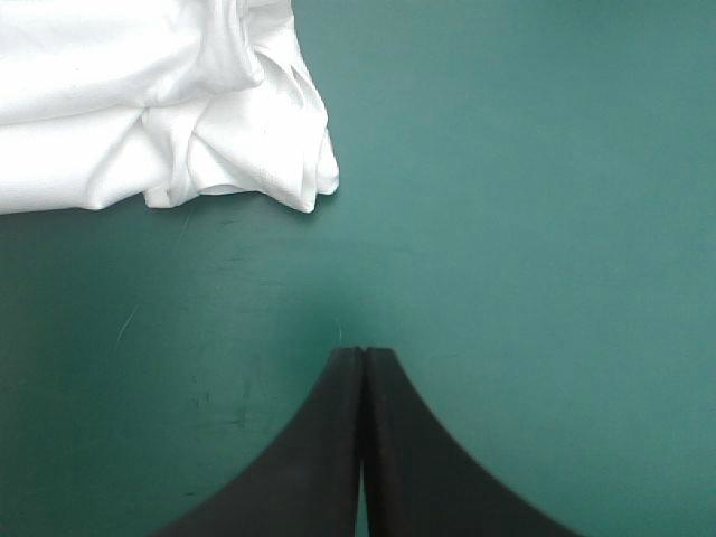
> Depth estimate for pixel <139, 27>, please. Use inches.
Close to 10.6 inches.
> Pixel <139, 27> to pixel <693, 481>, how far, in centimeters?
I get 37.7 centimeters.
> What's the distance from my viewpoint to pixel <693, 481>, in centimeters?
I'd say 30.9 centimeters.
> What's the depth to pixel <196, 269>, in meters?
I'd estimate 0.305 meters.
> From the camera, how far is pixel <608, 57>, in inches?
Somewhere near 13.3 inches.
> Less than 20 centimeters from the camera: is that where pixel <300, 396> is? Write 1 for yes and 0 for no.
0
